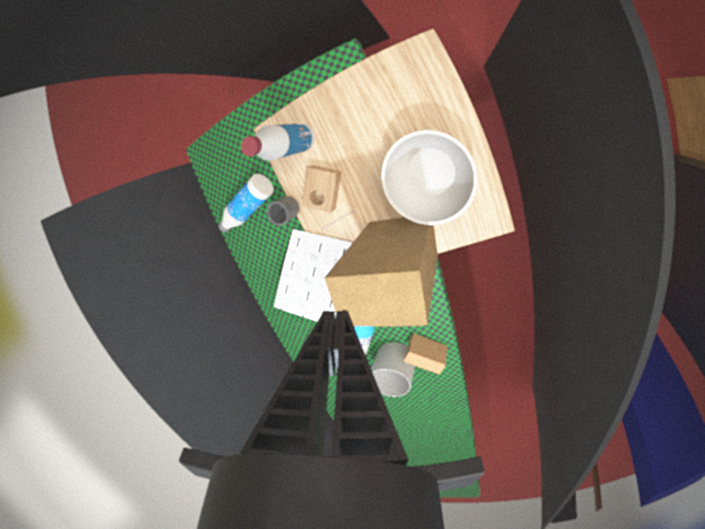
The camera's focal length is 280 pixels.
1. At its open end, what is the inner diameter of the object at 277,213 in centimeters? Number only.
4.4
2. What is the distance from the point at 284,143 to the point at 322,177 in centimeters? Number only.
11.4
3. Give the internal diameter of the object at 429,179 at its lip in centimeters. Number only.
13.9
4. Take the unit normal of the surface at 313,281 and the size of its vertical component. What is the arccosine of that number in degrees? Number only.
32
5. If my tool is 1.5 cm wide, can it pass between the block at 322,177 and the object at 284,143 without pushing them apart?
Yes
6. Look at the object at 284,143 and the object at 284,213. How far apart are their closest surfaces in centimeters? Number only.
9.8
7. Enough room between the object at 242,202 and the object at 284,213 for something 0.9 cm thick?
Yes
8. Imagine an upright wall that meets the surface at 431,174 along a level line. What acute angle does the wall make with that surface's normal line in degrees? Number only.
0
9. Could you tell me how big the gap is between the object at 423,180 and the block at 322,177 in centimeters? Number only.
10.1
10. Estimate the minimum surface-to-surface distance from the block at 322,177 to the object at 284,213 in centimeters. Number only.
2.3
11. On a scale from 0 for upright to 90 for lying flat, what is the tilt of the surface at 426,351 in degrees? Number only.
1
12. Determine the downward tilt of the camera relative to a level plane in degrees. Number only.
56
